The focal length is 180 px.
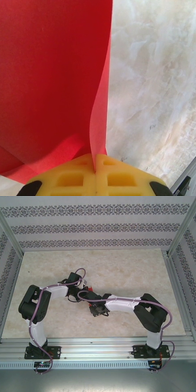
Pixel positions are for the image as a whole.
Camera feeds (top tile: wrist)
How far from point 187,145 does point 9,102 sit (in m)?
0.389

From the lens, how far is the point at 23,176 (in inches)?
3.66

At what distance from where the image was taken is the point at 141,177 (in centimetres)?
6.6

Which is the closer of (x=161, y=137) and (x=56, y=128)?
(x=56, y=128)

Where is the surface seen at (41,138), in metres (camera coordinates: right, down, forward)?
(-0.030, 0.022, 0.092)

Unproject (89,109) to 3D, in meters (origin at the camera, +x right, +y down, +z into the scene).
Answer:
(-0.005, 0.007, 0.110)

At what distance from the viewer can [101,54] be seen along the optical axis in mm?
105

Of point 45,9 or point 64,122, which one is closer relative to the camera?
point 45,9

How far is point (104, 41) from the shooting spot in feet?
0.337

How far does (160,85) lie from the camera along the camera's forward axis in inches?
7.26

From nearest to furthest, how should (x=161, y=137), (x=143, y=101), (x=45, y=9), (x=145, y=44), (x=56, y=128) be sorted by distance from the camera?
(x=45, y=9) → (x=56, y=128) → (x=145, y=44) → (x=143, y=101) → (x=161, y=137)

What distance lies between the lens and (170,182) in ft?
1.237

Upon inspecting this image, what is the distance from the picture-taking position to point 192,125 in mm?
347

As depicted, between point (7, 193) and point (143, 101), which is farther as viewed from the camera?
point (143, 101)

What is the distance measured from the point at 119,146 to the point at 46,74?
0.106m

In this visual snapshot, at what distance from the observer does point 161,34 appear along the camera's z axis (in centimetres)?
15.3

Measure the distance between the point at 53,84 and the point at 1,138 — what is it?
3.4 centimetres

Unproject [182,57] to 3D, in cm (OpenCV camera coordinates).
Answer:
(9.8, -4.7, 20.3)

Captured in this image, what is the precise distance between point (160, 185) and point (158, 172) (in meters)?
0.249

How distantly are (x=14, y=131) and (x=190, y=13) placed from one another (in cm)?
19.9

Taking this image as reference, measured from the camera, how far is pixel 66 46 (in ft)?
0.282

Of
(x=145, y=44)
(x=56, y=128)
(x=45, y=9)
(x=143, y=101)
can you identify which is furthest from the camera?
(x=143, y=101)

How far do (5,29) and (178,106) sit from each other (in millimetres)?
238
